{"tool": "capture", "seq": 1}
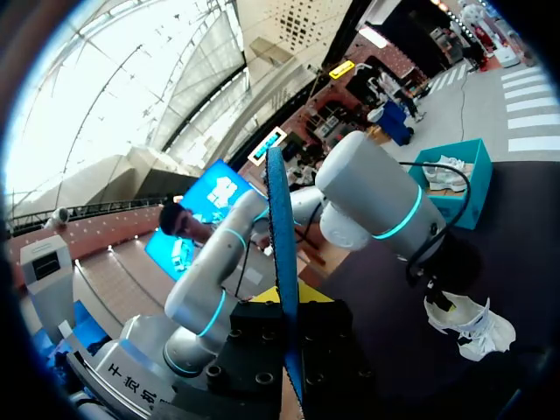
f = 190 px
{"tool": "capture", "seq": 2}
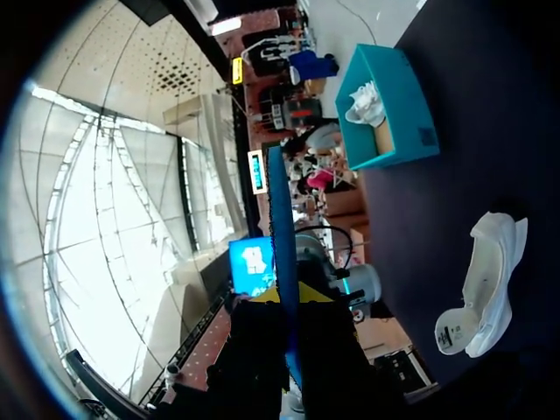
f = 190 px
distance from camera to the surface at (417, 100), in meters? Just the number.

0.3

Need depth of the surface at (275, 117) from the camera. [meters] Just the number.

4.9

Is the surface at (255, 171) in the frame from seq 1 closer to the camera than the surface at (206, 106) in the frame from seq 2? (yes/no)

no

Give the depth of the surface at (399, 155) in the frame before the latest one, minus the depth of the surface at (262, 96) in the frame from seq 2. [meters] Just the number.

-2.7

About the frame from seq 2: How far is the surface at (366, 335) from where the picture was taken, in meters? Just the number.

2.6

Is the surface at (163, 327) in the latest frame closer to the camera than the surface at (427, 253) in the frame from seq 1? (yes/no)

no

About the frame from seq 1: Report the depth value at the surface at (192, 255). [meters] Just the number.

1.3

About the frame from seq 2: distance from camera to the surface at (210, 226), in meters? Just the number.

6.0

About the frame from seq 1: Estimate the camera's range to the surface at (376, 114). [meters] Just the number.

2.9

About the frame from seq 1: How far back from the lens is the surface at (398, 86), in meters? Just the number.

3.4

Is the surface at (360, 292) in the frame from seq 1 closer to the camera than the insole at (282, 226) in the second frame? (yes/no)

no

